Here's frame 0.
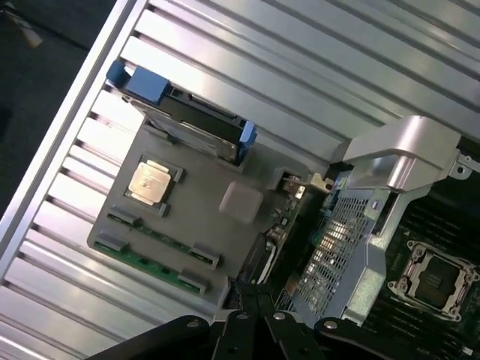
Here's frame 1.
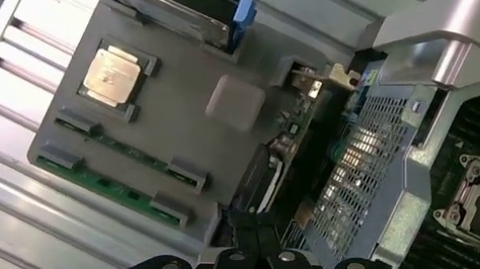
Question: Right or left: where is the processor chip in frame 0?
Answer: left

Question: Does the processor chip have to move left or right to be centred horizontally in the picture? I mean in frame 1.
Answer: right

